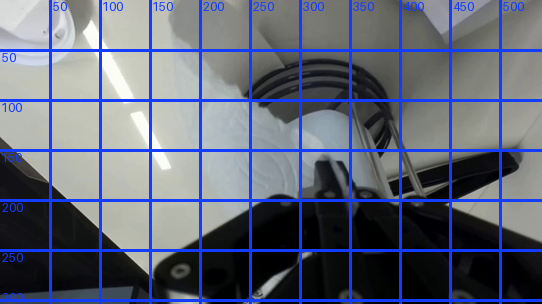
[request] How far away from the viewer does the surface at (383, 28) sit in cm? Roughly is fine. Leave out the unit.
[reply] 26
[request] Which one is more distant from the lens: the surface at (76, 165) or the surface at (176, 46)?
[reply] surface at (76, 165)
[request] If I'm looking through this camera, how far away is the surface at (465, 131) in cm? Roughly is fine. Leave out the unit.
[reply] 36
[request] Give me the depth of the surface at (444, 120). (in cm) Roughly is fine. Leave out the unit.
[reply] 35
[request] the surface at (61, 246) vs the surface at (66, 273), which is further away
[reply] surface at (66, 273)
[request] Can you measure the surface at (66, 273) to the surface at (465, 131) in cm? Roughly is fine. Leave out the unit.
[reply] 339
